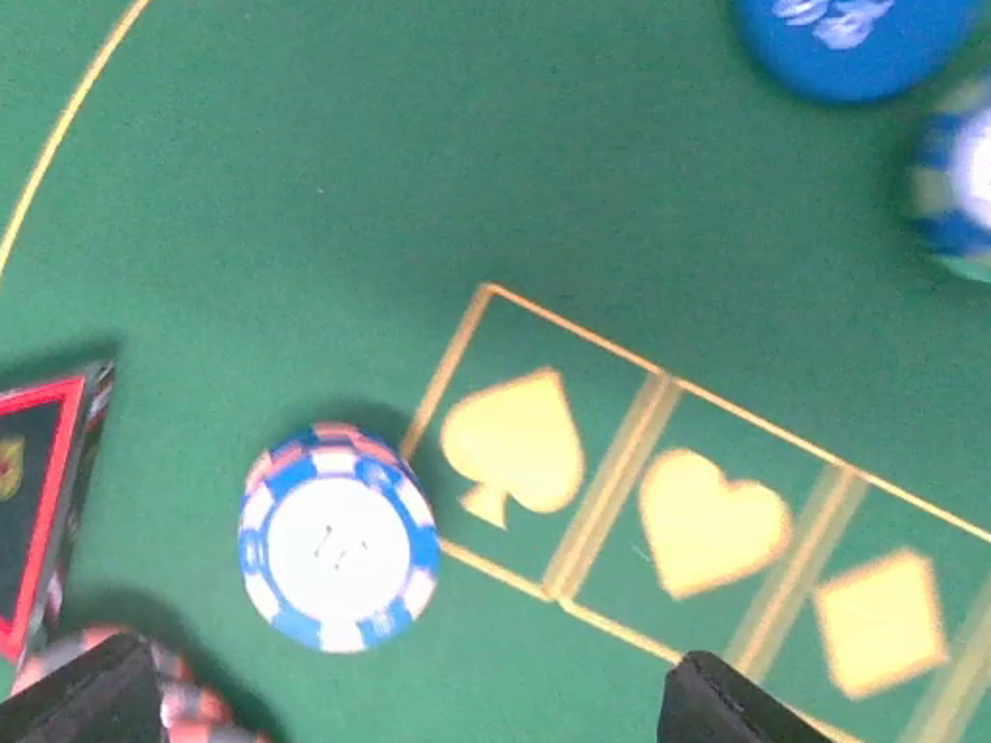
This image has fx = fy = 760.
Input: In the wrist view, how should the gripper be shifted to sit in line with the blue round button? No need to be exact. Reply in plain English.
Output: Jog 0.09 meters right and 0.08 meters up.
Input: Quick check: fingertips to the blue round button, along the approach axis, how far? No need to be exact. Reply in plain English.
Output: Still 0.10 meters.
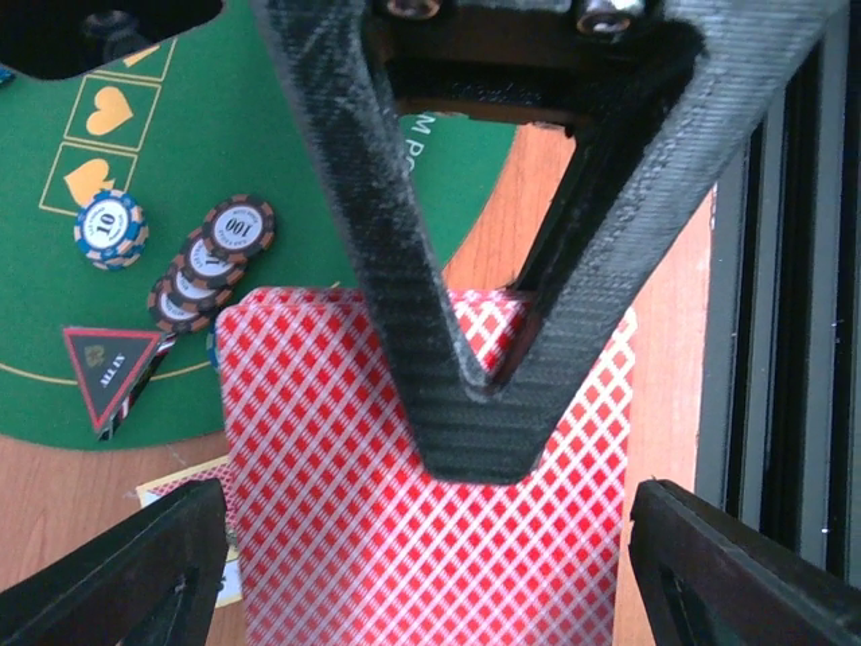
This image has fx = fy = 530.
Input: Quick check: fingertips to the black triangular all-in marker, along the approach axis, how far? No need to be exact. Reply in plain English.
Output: Still 0.17 meters.
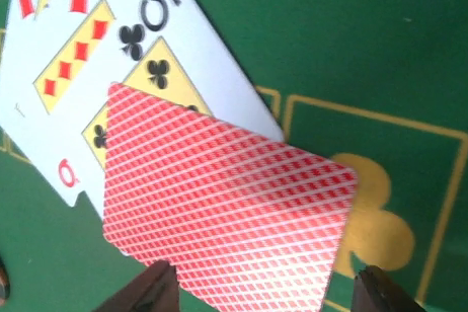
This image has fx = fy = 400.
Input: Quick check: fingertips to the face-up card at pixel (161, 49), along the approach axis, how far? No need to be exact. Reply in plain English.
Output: Still 0.05 meters.
